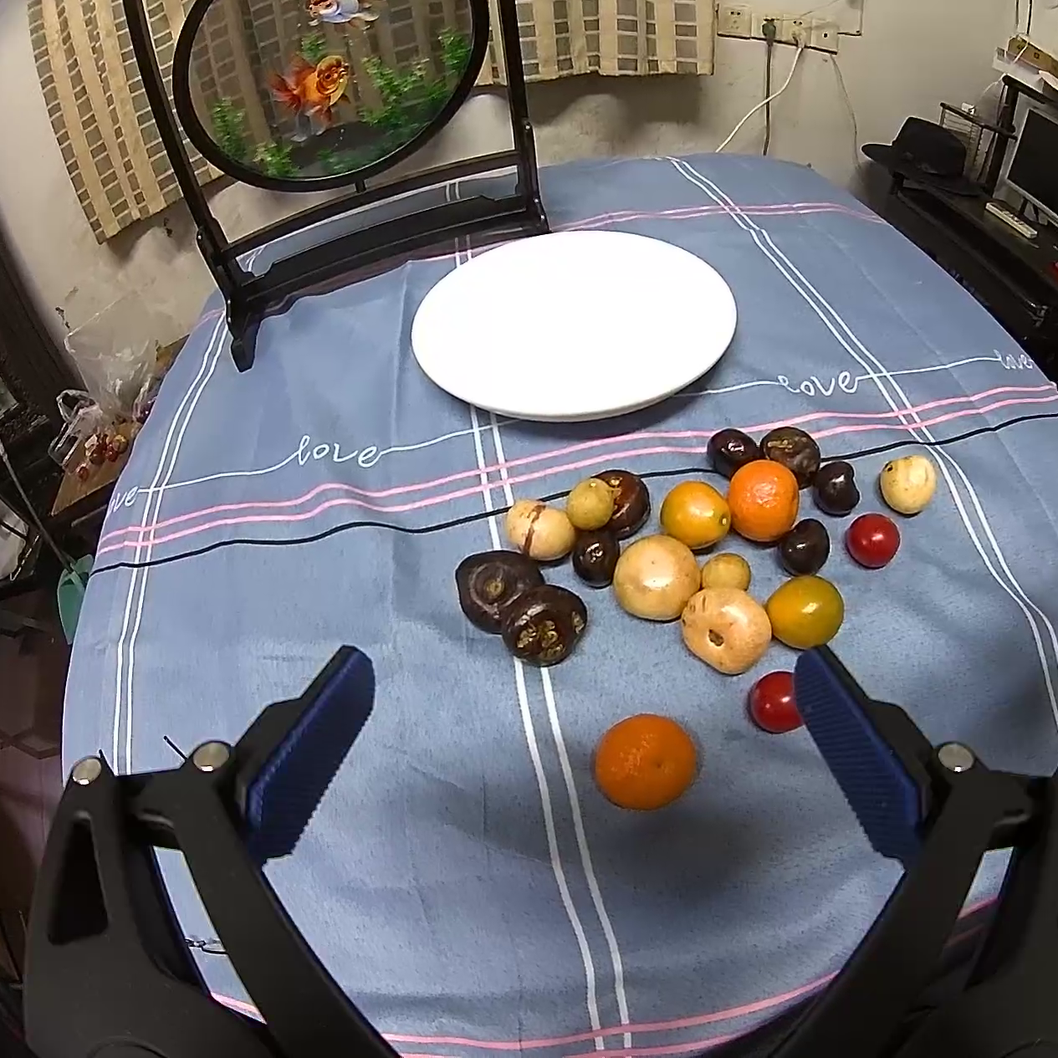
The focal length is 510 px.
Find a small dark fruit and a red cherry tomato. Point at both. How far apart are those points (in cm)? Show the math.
Small dark fruit: pixel (547, 621), depth ≈ 24.6 cm
Red cherry tomato: pixel (774, 712), depth ≈ 21.7 cm
Gap across the image ≈ 11.6 cm
Depth gap = 24.6 − 21.7 = 2.9 cm
Distance = √(gap across the image² + depth gap²) = √(11.6² + 2.9²) = 12.0 cm
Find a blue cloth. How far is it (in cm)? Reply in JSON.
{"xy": [463, 878], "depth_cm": 19.0}
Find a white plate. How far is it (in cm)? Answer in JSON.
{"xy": [570, 324], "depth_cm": 40.9}
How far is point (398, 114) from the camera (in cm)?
36.4
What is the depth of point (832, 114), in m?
0.935
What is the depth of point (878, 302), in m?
0.407
